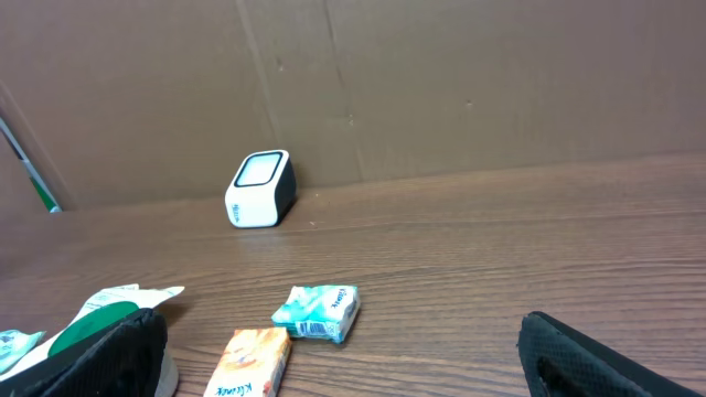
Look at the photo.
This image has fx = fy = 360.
**Test: the teal packet at [317, 312] width greater than 0.9 inches? (yes/no)**
Yes.

**Guess how far the teal packet at [317, 312] is from the lens. Report lengths in inches.**
12.8 inches.

**What's the biggest dimension of the teal packet at [317, 312]? Report lengths in inches.**
2.8 inches.

